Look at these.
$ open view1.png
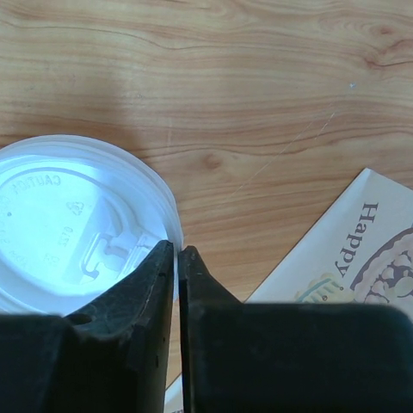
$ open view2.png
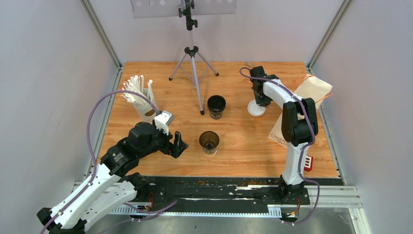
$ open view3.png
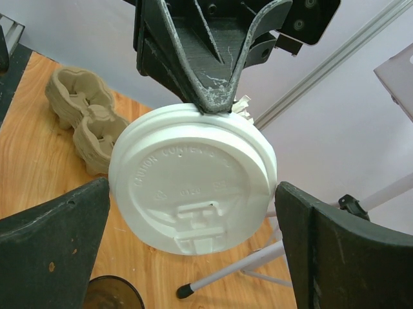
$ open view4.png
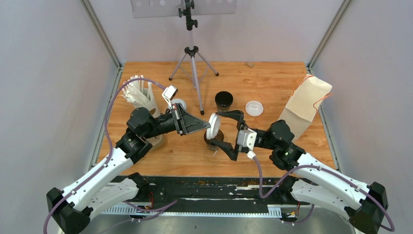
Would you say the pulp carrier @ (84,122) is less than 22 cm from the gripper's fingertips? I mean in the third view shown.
nope

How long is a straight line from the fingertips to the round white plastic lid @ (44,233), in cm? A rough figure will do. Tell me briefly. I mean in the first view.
Around 6 cm, I'd say.

